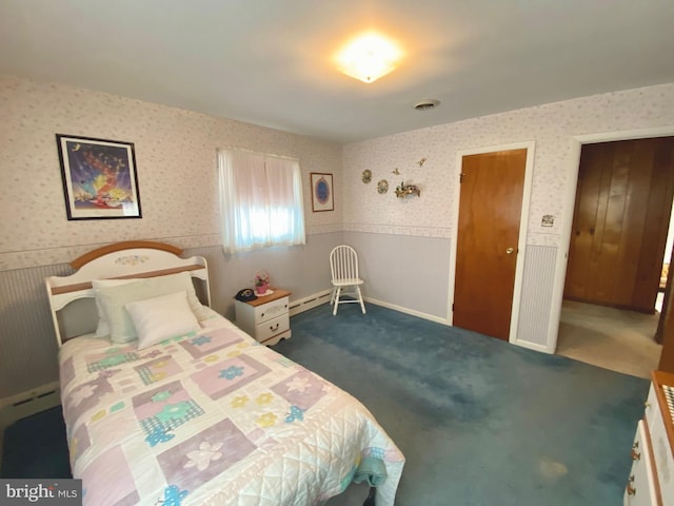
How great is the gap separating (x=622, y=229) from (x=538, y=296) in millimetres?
2170

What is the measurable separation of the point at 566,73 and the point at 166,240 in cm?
337

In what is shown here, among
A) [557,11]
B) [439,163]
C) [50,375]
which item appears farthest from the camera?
[439,163]

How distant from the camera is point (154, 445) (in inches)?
43.0

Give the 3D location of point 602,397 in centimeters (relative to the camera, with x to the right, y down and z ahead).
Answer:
(201, 109, 211)

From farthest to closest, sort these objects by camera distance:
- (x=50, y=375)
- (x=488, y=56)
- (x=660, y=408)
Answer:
(x=50, y=375)
(x=488, y=56)
(x=660, y=408)

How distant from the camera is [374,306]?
406 centimetres

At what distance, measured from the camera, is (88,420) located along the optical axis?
1234 mm

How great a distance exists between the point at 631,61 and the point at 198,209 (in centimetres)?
341

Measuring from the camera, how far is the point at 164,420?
4.02ft

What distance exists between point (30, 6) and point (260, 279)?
239 cm

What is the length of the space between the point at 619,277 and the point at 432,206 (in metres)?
2.89

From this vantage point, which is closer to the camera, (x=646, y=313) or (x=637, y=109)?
(x=637, y=109)

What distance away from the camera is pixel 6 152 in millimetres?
1834

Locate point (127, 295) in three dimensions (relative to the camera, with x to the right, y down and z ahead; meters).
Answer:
(-1.52, 0.31, 2.02)

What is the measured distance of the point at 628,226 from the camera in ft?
12.0

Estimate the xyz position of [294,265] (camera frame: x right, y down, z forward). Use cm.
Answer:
(-57, 16, 370)

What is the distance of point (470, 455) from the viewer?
5.45 ft

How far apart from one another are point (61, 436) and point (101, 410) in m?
1.00

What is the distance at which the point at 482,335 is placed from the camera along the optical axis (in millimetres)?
3115

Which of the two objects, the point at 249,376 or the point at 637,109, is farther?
the point at 637,109

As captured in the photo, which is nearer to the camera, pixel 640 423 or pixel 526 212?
pixel 640 423

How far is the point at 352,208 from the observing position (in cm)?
418
